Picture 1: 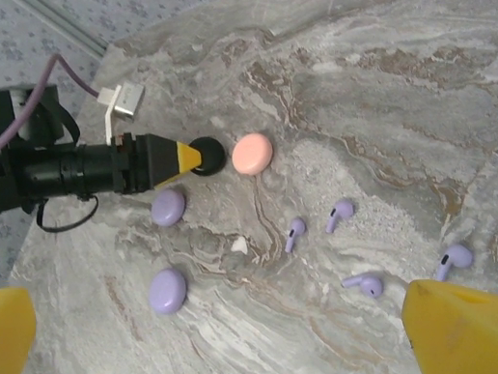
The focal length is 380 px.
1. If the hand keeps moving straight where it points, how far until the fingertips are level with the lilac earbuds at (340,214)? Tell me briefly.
Approx. 0.207 m.
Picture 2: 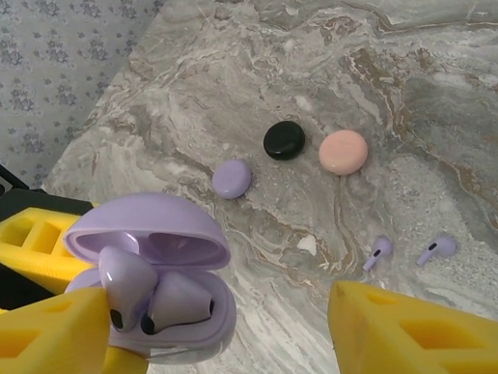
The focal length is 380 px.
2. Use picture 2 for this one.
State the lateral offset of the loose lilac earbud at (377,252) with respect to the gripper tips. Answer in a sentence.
It comes to 0.140 m right.
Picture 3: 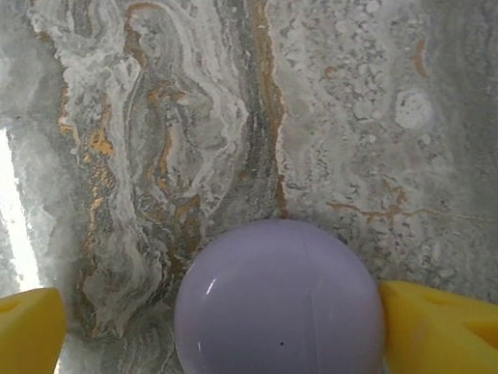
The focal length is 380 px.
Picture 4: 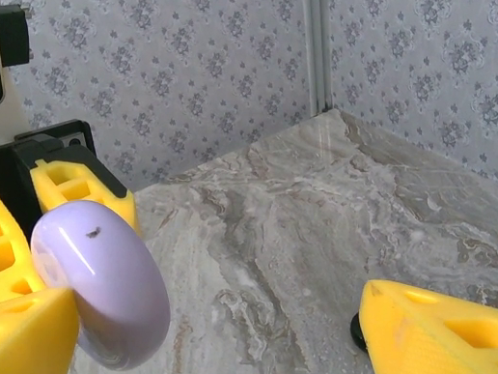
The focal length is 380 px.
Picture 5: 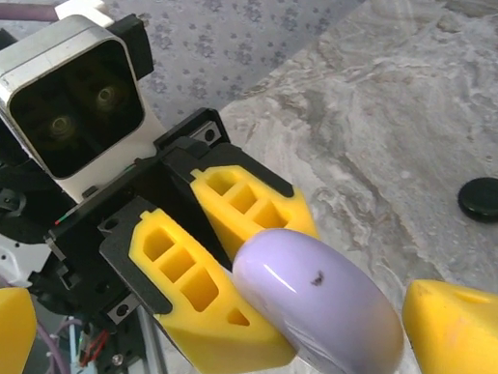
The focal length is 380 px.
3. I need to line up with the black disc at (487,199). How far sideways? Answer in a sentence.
My estimate is 0.264 m right.
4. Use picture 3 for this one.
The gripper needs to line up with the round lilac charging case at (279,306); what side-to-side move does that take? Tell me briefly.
For the round lilac charging case at (279,306): 0.013 m right.
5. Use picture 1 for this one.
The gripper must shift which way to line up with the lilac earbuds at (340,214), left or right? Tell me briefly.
Right, as far as I can tell.
